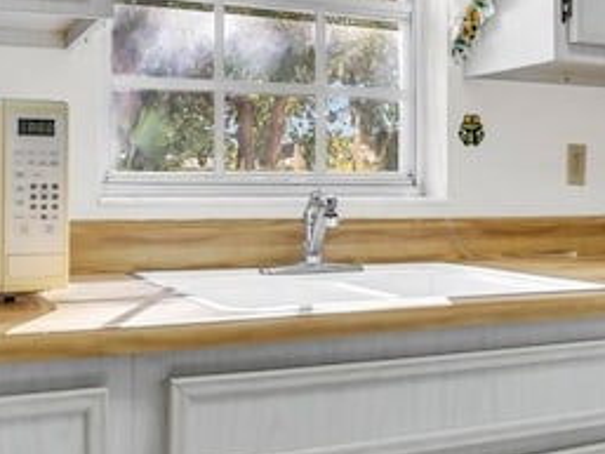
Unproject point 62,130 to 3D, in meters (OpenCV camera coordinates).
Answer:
(-0.41, -0.17, 1.30)

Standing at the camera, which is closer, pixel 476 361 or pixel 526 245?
pixel 476 361

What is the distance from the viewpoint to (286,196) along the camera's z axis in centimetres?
210

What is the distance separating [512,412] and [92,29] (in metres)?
1.14

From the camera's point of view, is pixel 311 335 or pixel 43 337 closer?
pixel 43 337

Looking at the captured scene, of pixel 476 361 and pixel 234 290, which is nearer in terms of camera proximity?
pixel 476 361

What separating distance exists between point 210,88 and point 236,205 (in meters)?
0.33

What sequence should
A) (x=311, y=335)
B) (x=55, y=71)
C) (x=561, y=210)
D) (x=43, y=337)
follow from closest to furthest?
(x=43, y=337)
(x=311, y=335)
(x=55, y=71)
(x=561, y=210)

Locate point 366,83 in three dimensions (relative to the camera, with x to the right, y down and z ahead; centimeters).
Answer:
(17, -41, 228)

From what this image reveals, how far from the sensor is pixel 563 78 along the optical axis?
2431 mm

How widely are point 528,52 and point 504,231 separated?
20.3 inches

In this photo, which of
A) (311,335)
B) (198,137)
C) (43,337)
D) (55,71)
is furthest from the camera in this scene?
(198,137)

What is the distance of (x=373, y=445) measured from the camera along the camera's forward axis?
51.7 inches

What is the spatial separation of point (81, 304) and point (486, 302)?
0.70 meters

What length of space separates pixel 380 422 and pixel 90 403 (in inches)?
19.3

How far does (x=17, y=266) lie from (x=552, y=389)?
0.98 meters

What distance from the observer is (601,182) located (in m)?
2.56

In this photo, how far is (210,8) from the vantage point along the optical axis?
2.03 meters

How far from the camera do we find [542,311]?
4.77ft

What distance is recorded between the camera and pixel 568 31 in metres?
2.03

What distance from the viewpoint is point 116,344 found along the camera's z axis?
108cm

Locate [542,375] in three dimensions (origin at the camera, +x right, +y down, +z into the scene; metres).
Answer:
(0.42, 0.27, 1.49)

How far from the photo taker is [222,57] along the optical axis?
80.7 inches
